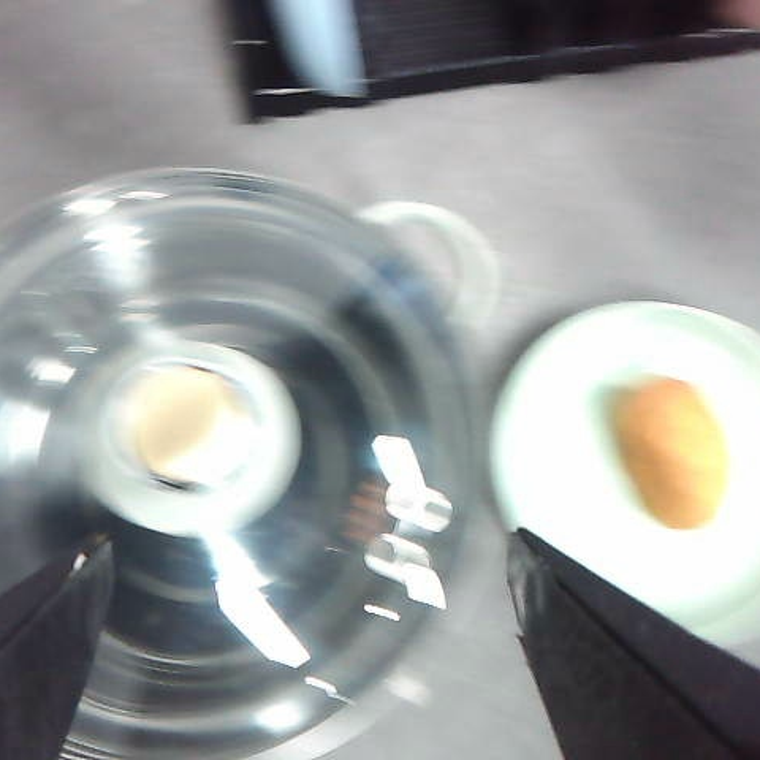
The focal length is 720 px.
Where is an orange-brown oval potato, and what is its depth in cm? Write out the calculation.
Position in the image: (670, 439)
Edge pixels: (642, 385), (709, 520)
Apparent size = √((709 - 642)² + (520 - 385)²) = 151 px
Real size ≈ 8.4 cm
Depth = focal length × real size / apparent size = 720 × 8.4 / 151 = 40.1 cm
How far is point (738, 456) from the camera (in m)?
0.464
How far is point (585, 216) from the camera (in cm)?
49.2
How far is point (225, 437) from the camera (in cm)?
23.9
